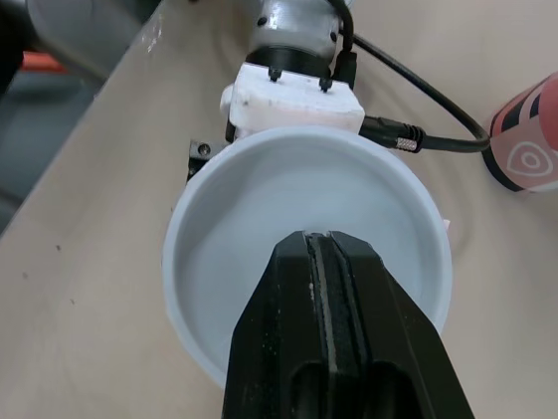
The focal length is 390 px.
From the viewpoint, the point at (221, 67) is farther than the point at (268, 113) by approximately 4 in.
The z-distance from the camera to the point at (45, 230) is 9 in.
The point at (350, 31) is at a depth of 8 in.
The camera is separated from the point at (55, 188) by 9 in.
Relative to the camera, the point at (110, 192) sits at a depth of 9 in.
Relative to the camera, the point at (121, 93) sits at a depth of 9 in.
